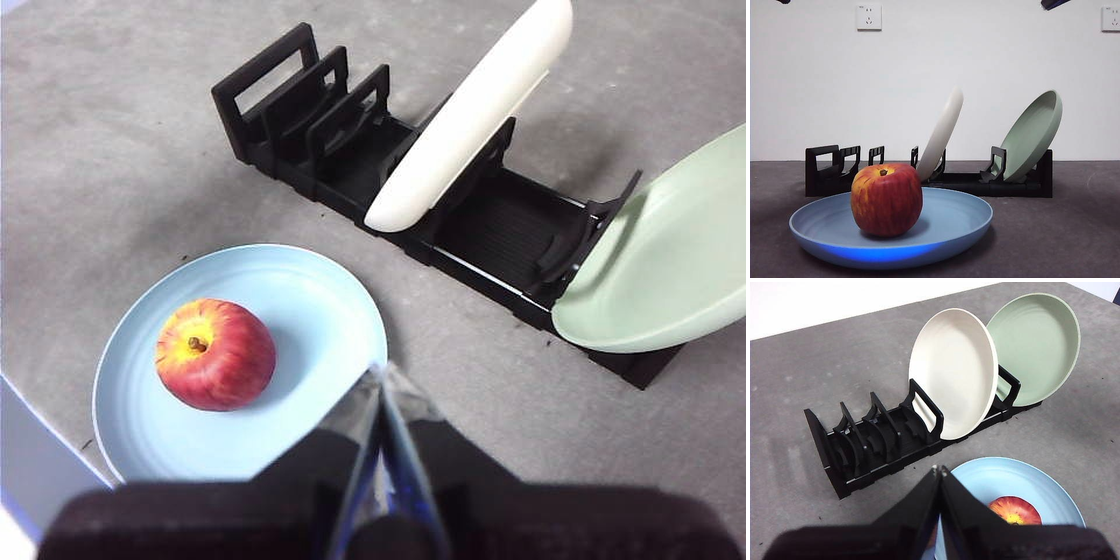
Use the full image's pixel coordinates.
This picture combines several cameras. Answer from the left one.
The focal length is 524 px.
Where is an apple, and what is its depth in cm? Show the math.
Position in the image: (216, 353)
Endpoints: (169, 317), (260, 394)
Size in the image = √((260 − 169)² + (394 − 317)²) = 119 px
Real size ≈ 7.5 cm
Distance from the camera = focal length × real size / size in the image = 524 × 7.5 / 119 = 33.0 cm
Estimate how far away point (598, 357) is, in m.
0.369
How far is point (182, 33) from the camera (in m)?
0.626
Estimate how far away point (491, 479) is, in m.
0.079
